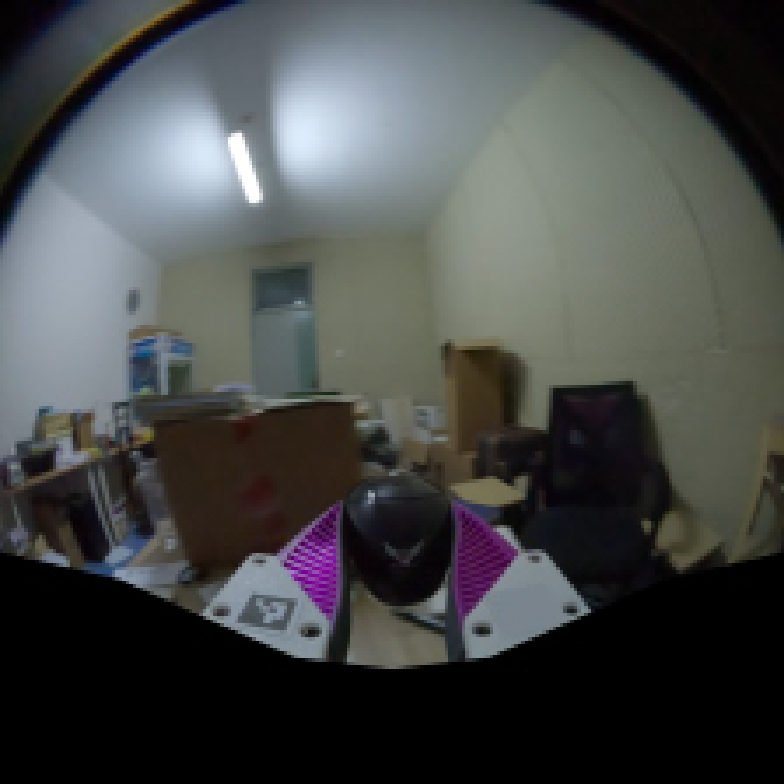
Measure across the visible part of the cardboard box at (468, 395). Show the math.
Physical span ~ 43.0 cm
Opposite edges: (446, 395), (502, 395)
Span in pixels = 502 - 446 = 56 px
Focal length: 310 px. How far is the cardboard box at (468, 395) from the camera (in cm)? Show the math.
Depth = focal length * physical span / span in pixels = 310 * 43.0 / 56 = 238.0 cm
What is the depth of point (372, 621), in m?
0.355
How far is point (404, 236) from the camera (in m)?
4.041
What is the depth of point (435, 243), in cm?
360.1
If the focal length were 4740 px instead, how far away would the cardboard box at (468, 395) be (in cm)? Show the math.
Depth = focal length * physical span / span in pixels = 4740 * 43.0 / 56 = 3639.6 cm
